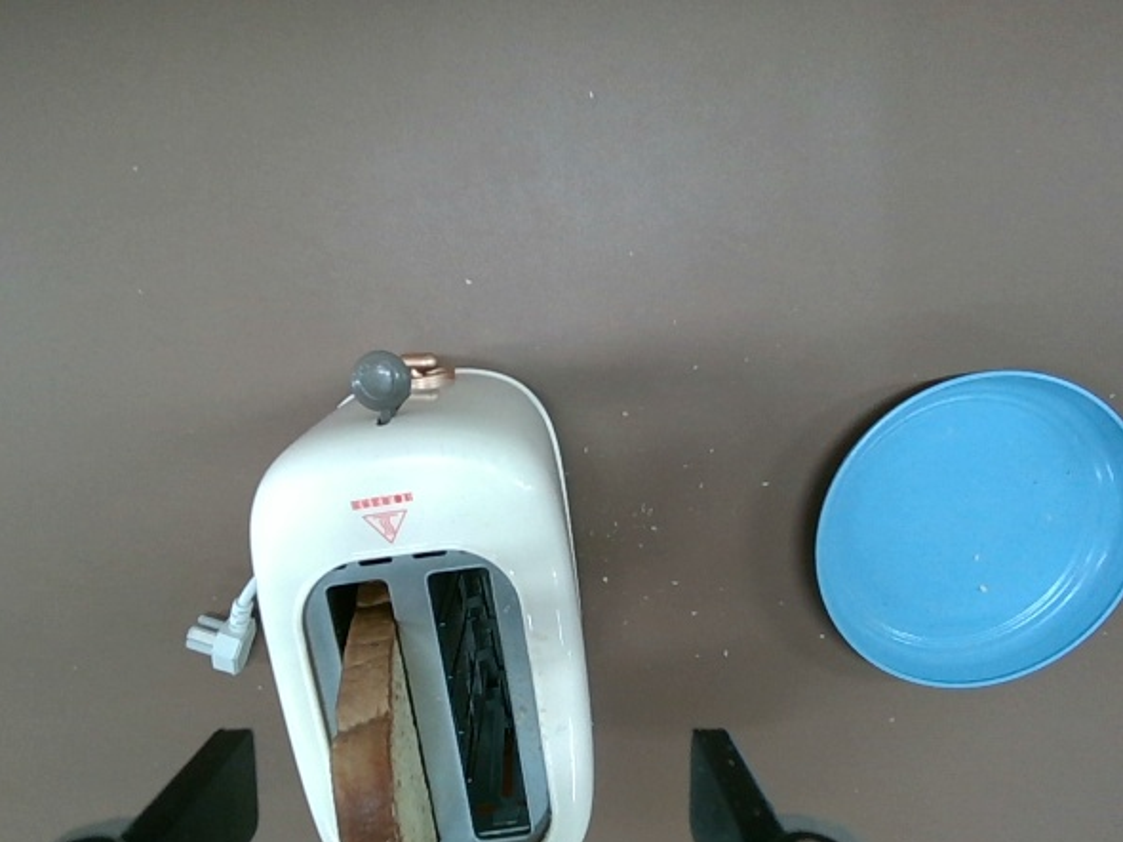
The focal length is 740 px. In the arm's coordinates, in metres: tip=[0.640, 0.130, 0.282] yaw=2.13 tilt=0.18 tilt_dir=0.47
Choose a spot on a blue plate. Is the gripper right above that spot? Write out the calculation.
Blue plate: pixel (969, 538)
Spot straight below the gripper: (500, 538)
Gap right in the picture ~ 0.284 m
Gap up in the picture ~ -0.065 m
Picture right, in the arm's axes = (cos(yaw), sin(yaw)) = (cos(2.13), sin(2.13)) = (-0.531, 0.848)
Picture up, in the arm's axes = (-sin(yaw), cos(yaw)) = (-0.848, -0.531)
Move = gap right * picture right + gap up * picture up = 0.284 * (-0.531, 0.848) + (-0.065) * (-0.848, -0.531) = (-0.096, 0.275) m
Goal = tip + move = (0.640, 0.130) + (-0.096, 0.275) = (0.544, 0.405) m
Distance to move = sqrt((-0.096)**2 + 0.275**2) = 0.291 m
Lined up (within 0.02 m)? 0.291 >= 0.02, so no
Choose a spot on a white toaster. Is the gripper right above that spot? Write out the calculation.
White toaster: pixel (436, 503)
Spot straight below the gripper: (500, 538)
Gap right in the picture ~ -0.024 m
Gap up in the picture ~ 0.015 m
Picture right, in the arm's axes = (cos(yaw), sin(yaw)) = (cos(2.13), sin(2.13)) = (-0.531, 0.848)
Picture up, in the arm's axes = (-sin(yaw), cos(yaw)) = (-0.848, -0.531)
Move = gap right * picture right + gap up * picture up = -0.024 * (-0.531, 0.848) + 0.015 * (-0.848, -0.531) = (0.000, -0.028) m
Goal = tip + move = (0.640, 0.130) + (0.000, -0.028) = (0.640, 0.102) m
Distance to move = sqrt(0.000**2 + (-0.028)**2) = 0.028 m
Lined up (within 0.02 m)? 0.028 >= 0.02, so no
